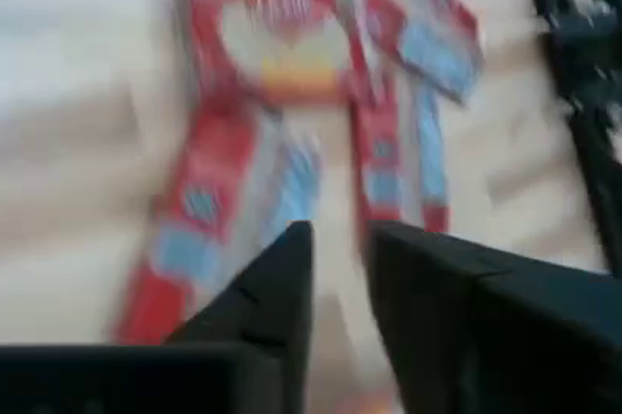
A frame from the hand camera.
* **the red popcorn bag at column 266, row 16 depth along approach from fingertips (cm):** 30.3
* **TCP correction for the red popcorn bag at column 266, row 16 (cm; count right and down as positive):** (-3.0, -2.3)
